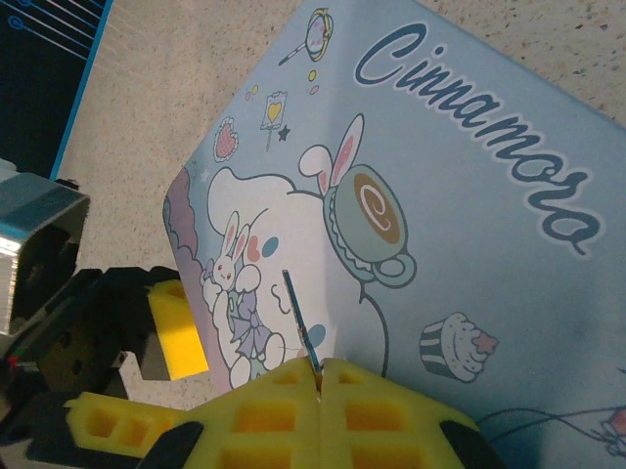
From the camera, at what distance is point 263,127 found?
0.467ft

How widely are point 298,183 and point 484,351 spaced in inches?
2.89

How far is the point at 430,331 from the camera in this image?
87 mm

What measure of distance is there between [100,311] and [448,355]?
0.533ft

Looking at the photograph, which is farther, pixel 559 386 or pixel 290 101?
pixel 290 101

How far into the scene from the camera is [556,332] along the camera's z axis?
0.07 meters

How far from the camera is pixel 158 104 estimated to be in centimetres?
39.3

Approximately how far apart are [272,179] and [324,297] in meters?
0.05

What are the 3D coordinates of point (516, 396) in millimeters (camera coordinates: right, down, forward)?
(39, 30, 73)

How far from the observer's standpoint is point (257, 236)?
0.433ft

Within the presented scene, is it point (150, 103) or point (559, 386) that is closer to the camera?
point (559, 386)

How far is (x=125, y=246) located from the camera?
0.37 m

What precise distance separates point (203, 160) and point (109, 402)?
99mm

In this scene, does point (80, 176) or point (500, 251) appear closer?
point (500, 251)

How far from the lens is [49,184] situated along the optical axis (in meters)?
0.14

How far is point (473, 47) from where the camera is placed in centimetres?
9.5

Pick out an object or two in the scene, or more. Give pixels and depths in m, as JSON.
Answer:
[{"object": "key", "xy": [296, 311], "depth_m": 0.113}, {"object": "box lid", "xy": [460, 186], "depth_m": 0.090}]

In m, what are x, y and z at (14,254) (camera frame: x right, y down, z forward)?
(-0.091, 0.005, 0.114)
